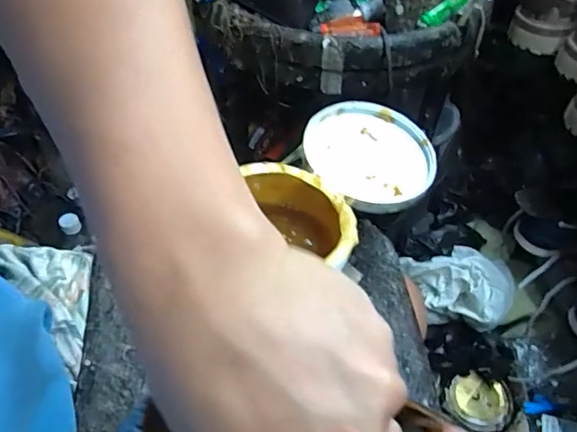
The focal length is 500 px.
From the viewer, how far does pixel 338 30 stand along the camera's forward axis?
0.575 meters

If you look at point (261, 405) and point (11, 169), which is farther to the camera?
point (11, 169)

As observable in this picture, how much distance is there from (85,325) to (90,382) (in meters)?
0.045

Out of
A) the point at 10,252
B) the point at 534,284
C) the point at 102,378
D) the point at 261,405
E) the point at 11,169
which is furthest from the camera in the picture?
the point at 11,169

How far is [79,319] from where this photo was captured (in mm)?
354

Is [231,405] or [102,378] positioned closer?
[231,405]

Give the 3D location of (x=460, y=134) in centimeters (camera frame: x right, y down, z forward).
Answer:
(39.4, -18.8, 114.1)

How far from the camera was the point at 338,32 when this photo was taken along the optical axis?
573 mm

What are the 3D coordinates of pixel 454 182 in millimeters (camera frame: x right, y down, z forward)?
(292, -59, 875)

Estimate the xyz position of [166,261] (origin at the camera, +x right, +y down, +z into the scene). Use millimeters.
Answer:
(-39, 15, 160)

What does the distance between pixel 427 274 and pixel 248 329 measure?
0.645 m

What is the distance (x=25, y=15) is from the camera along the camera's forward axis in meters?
0.170

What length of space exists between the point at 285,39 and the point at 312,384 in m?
0.488

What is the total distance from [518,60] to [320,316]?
37.29 inches

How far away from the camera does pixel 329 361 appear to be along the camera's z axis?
0.163 m

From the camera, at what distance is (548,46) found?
0.621 meters

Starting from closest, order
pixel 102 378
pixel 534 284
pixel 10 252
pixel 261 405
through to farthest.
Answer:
1. pixel 261 405
2. pixel 102 378
3. pixel 10 252
4. pixel 534 284

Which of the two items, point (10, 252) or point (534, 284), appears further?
point (534, 284)

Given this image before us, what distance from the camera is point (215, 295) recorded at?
160 millimetres

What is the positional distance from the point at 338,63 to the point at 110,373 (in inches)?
16.06

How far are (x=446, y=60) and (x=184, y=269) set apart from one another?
523mm

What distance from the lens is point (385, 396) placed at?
0.164 metres

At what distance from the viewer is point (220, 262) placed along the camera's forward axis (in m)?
0.162
